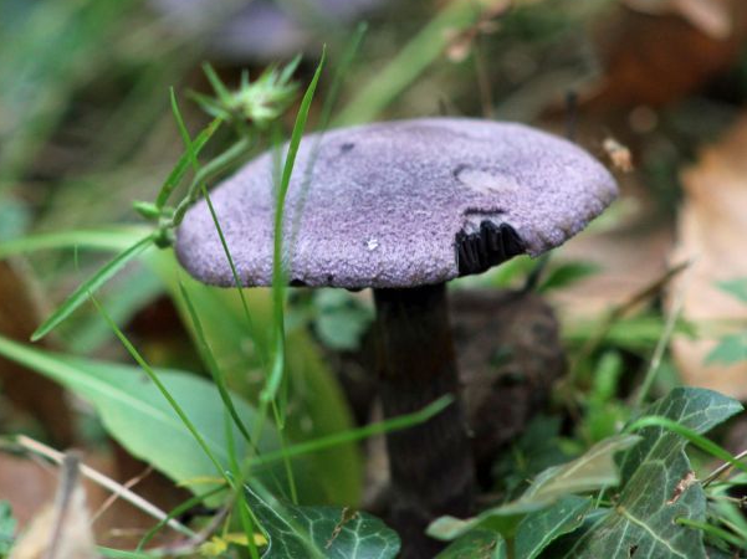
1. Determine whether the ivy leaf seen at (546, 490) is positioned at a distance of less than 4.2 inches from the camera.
nope
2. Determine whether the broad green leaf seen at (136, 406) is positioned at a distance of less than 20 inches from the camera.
yep
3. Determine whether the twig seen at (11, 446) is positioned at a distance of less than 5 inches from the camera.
nope
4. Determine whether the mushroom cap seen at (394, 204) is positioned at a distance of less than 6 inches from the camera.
nope
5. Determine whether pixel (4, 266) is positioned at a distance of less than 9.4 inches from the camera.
nope
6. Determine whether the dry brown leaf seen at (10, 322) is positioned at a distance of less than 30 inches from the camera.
yep
